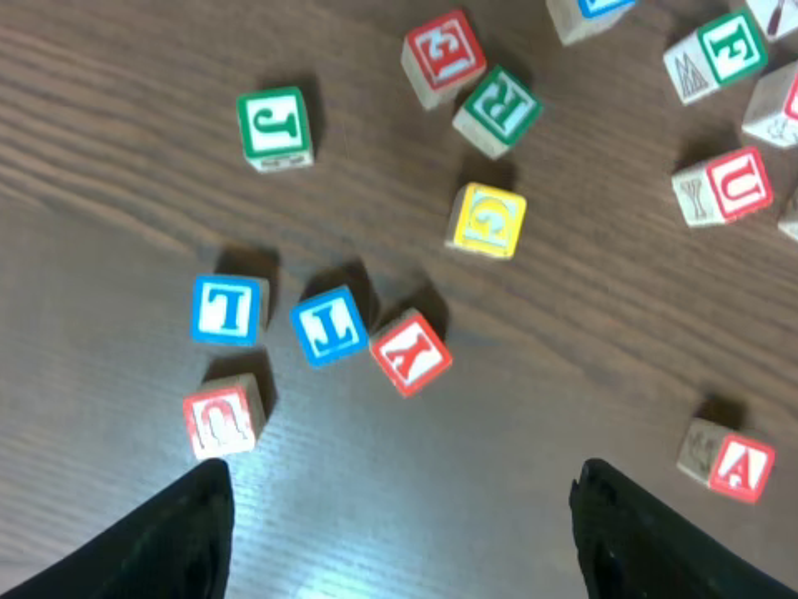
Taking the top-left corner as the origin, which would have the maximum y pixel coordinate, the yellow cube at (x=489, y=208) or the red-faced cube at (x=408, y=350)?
The red-faced cube.
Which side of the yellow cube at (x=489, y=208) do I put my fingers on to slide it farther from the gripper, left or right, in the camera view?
Left.
